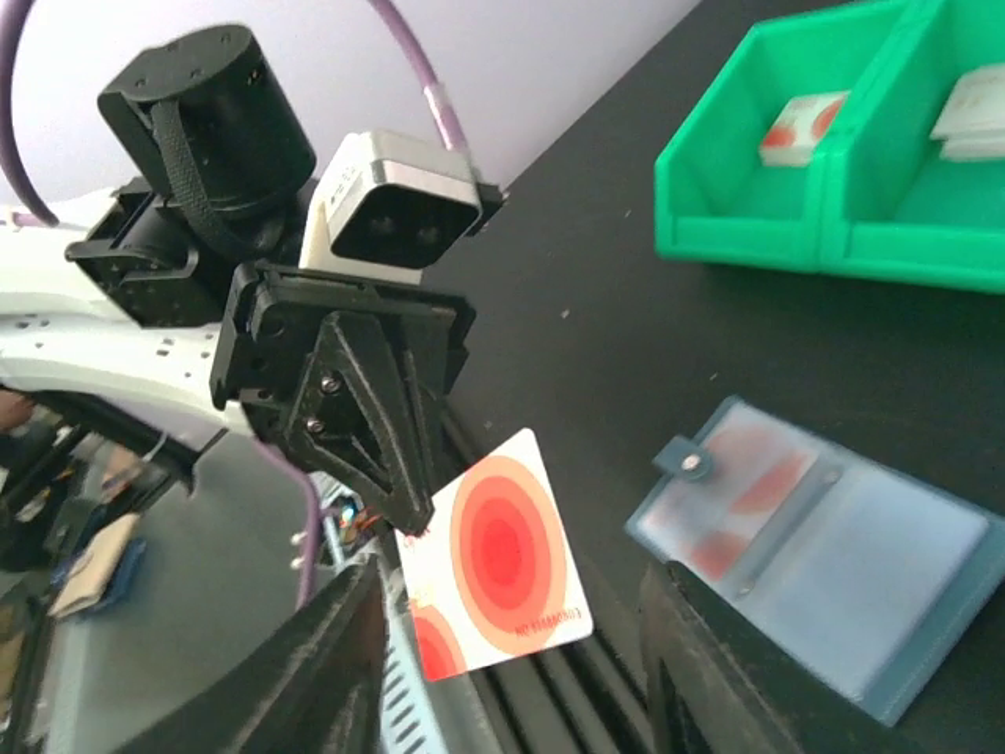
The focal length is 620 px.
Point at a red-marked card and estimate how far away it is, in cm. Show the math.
Pixel: (493, 585)
Edges: (457, 480), (511, 657)
Span in pixels = √((511 - 457)² + (657 - 480)²) = 185 px
Actual span ≈ 5.2 cm
Depth = focal length · actual span / span in pixels = 620 · 5.2 / 185 = 17.4 cm
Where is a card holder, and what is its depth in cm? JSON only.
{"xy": [864, 569], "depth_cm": 27.5}
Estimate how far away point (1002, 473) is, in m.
0.27
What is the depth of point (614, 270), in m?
0.51
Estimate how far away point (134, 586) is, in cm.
67.8
